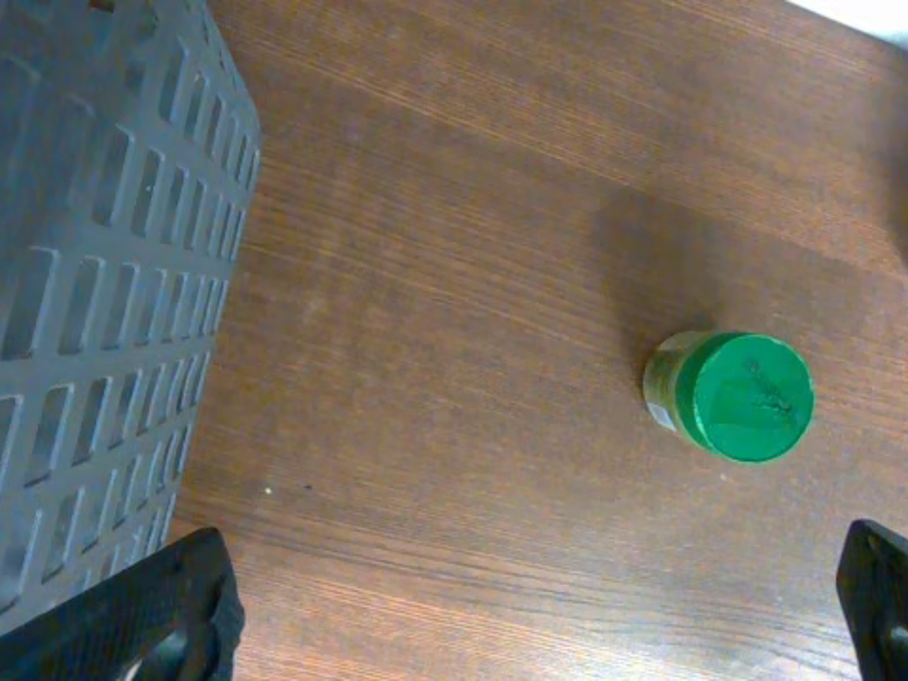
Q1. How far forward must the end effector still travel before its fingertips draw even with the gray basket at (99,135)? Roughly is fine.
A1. It's 4 inches.

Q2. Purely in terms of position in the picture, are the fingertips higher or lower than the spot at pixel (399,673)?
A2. The fingertips are higher in the picture.

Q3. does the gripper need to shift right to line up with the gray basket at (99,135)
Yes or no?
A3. no

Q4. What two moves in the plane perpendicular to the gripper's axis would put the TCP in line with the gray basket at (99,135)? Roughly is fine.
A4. Move 5 inches to the left and 2 inches up.

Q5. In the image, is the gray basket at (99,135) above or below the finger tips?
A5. In the image, the gray basket at (99,135) is above the finger tips.

